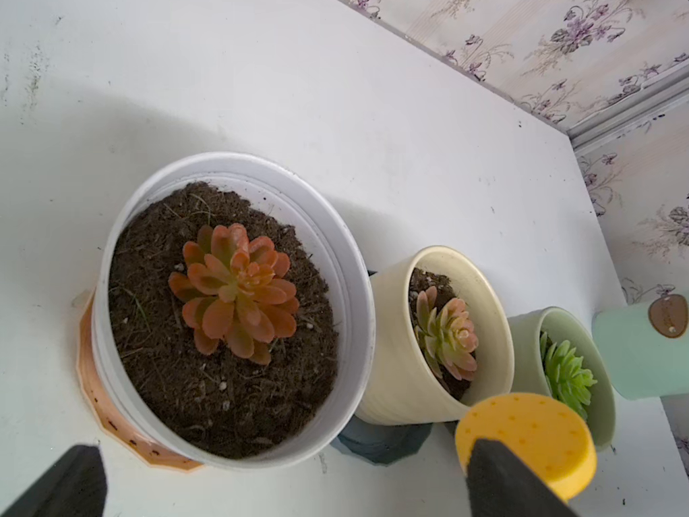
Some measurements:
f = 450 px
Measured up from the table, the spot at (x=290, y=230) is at 9.3 cm.
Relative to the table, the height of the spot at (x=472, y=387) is 7.9 cm.
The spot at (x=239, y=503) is 0.0 cm above the table.
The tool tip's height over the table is 19.7 cm.
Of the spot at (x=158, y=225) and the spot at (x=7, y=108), the spot at (x=7, y=108) is lower.
